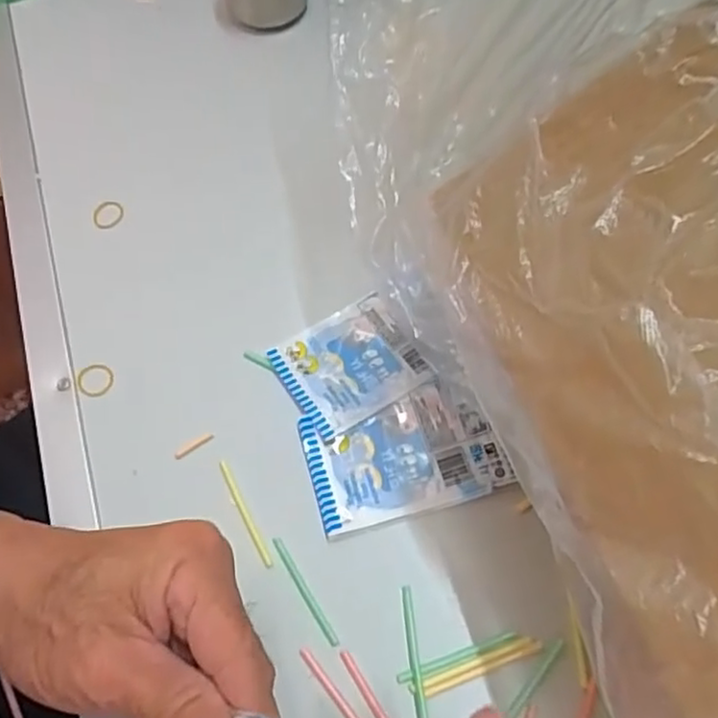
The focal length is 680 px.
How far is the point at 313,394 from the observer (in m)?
0.373

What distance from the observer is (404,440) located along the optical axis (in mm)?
364

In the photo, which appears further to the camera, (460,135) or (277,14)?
(277,14)

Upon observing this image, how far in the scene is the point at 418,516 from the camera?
0.344 m

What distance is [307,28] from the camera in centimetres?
48.9

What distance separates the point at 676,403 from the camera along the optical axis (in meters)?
0.189

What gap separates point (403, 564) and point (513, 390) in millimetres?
137

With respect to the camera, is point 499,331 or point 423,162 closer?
point 499,331

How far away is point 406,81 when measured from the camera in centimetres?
29.1

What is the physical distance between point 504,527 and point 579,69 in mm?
211

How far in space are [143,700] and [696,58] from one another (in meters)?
0.276

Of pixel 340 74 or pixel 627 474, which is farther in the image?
pixel 340 74

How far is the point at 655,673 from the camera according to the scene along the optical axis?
197 mm

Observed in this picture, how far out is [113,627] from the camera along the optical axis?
0.234 metres

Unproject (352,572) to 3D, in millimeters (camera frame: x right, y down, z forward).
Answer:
(-3, 105, 333)

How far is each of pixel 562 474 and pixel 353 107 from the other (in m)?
0.170

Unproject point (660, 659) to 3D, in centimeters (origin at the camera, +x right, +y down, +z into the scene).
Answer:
(8.7, 8.7, 19.6)

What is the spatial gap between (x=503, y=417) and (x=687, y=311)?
7.0 cm

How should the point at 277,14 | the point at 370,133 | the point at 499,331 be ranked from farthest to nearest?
1. the point at 277,14
2. the point at 370,133
3. the point at 499,331

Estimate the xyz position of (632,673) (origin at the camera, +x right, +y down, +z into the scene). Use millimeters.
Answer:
(81, 94, 202)

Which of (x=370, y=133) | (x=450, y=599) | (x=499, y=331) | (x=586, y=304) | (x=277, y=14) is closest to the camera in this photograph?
(x=586, y=304)

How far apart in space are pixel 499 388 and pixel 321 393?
0.490 ft

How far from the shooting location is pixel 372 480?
0.356 meters
